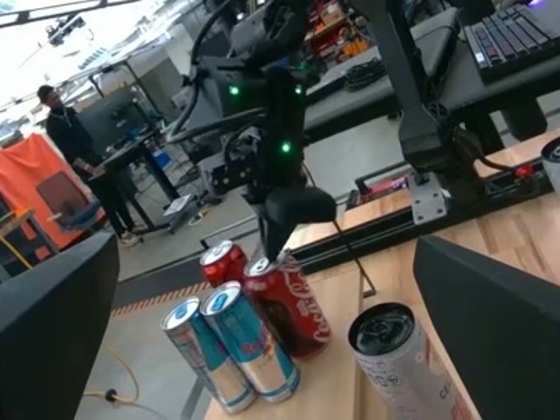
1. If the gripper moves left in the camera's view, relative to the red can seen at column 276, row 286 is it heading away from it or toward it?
Away from it
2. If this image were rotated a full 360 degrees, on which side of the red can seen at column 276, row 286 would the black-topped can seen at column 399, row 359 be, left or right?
Right
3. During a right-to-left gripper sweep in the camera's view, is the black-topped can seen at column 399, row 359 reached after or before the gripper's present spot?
Before
